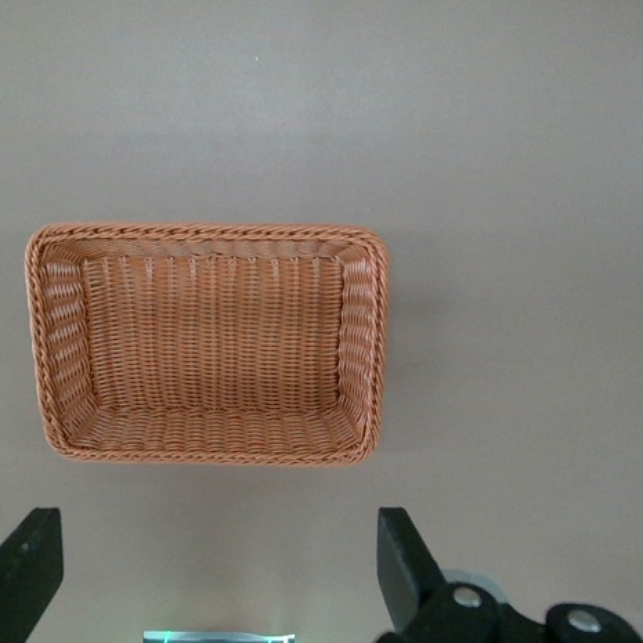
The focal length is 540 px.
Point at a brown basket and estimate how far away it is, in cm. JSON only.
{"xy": [192, 342], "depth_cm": 57.7}
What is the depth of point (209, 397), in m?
0.593
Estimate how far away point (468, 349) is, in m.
0.573
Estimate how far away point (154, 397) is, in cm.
59.4
